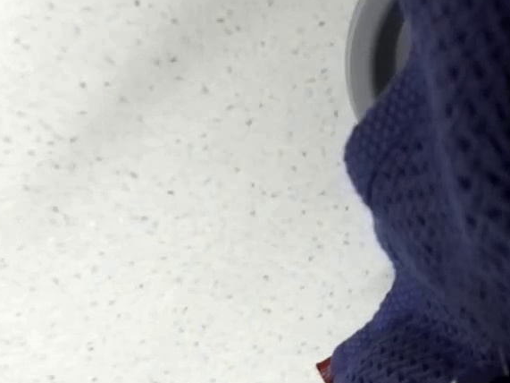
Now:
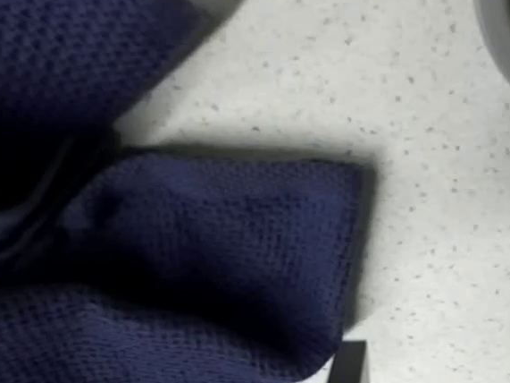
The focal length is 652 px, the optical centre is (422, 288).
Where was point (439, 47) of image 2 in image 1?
[328, 127]
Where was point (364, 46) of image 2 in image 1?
[265, 125]
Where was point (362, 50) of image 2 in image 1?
[263, 129]
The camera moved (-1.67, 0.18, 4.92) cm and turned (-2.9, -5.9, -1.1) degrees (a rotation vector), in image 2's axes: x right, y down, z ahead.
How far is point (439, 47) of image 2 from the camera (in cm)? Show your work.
Same point in image 1: (328, 127)
Lens distortion: small
Corrected for the turn = (328, 127) rotated by (2.9, 5.9, 1.1) degrees = (398, 92)
Disparity in y = 92 - 47 = 45 px
Pixels from centre = 92 - 288 = -196 px
Depth = (focal length · move down - pixels from centre · move ahead) / disparity = (652 · 0.18 - (-196) · 4.92) / 45 = (117.36 - (-964.32)) / 45 = 1081.68 / 45 = 24.0 cm
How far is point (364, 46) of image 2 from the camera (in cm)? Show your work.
Same point in image 1: (265, 125)
Lens distortion: small
Corrected for the turn = (265, 125) rotated by (2.9, 5.9, 1.1) degrees = (336, 91)
Disparity in y = 91 - 46 = 45 px
Pixels from centre = 91 - 288 = -197 px
Depth = (focal length · move down - pixels from centre · move ahead) / disparity = (652 · 0.18 - (-197) · 4.92) / 45 = (117.36 - (-969.24)) / 45 = 1086.6 / 45 = 24.1 cm
